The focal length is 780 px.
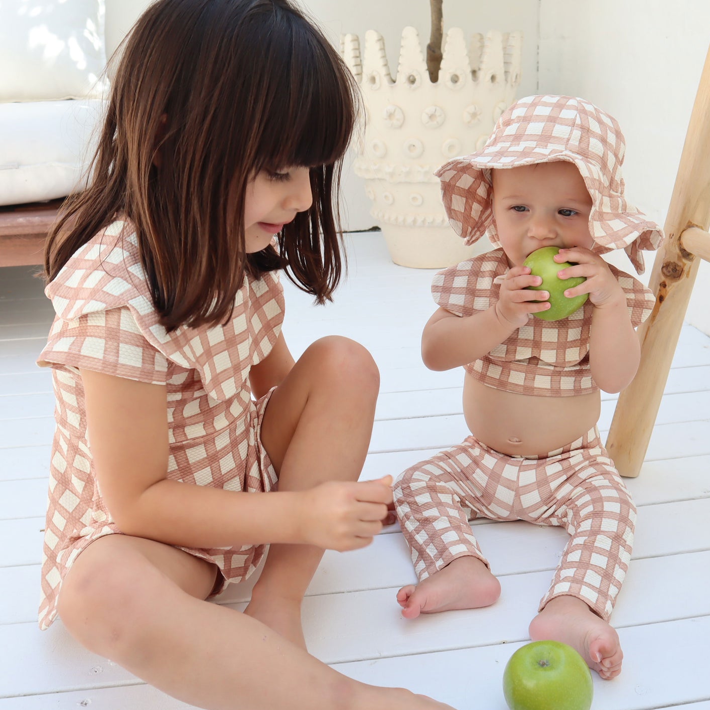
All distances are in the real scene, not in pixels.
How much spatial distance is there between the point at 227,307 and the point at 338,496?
20cm

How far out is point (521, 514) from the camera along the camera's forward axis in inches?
38.8

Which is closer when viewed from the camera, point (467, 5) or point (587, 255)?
point (587, 255)

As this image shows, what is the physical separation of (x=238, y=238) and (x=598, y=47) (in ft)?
5.30

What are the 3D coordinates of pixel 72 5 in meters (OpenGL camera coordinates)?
(-0.75, 0.93, -2.09)

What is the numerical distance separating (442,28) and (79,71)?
955mm

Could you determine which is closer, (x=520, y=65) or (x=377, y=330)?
(x=377, y=330)

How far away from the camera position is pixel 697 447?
45.7 inches

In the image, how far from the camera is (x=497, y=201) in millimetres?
938

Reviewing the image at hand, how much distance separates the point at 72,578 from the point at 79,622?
4 centimetres

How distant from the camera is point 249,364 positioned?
0.83 meters

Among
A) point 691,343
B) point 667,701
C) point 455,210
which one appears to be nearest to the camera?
point 667,701

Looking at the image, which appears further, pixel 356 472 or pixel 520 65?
pixel 520 65

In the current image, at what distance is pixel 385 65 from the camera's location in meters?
1.96

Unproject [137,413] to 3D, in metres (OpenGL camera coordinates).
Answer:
(-0.19, -0.05, -0.69)

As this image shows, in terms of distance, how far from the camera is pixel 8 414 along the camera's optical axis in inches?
53.6

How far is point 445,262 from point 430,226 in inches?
4.9

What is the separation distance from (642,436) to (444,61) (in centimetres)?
122

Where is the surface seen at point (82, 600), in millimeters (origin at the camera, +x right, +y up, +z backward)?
(-226, -204, -651)

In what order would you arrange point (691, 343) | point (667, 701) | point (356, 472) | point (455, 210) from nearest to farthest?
point (667, 701) < point (356, 472) < point (455, 210) < point (691, 343)

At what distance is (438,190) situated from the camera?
204 centimetres

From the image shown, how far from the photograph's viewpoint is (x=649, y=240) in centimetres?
95

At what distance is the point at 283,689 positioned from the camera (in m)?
0.63
